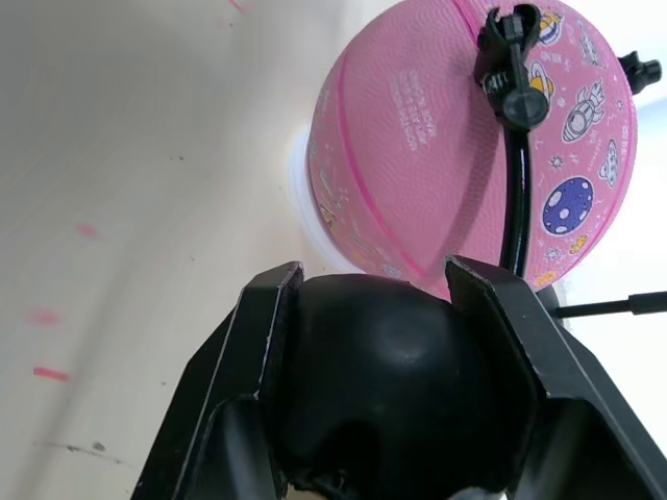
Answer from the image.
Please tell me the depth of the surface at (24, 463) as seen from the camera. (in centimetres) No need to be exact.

13 cm

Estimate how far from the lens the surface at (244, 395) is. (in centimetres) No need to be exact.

6 cm

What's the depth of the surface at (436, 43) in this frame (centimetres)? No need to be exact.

17 cm

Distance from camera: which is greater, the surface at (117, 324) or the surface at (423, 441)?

The surface at (117, 324)

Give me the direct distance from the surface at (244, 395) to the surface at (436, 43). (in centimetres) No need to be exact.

16 cm

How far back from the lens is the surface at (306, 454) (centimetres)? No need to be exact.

6 cm

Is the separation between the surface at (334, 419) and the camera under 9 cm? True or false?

True

